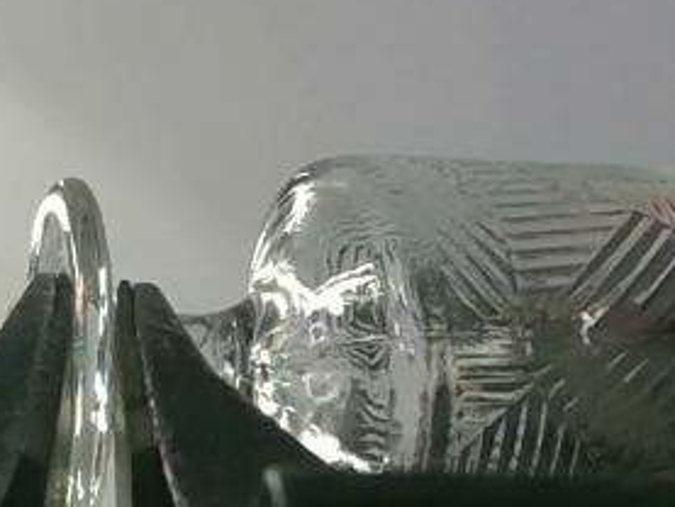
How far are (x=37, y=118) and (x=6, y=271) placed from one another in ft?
0.44

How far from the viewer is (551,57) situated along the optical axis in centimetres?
82.6

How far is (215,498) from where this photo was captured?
7.3 cm

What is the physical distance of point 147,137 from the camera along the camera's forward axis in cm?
85.9

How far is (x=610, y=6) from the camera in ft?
2.70

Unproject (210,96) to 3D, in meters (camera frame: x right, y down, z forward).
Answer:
(-0.104, -0.127, 0.854)

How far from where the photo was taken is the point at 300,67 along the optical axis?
2.779 feet

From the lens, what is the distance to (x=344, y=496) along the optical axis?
3.6cm

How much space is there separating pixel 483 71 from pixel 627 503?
814mm

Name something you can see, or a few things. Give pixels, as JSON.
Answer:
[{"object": "bowl", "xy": [551, 332]}]

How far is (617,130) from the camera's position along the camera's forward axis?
819mm

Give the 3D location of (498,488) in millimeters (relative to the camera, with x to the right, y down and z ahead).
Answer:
(5, 7, 35)

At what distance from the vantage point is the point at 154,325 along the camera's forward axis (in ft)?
0.38
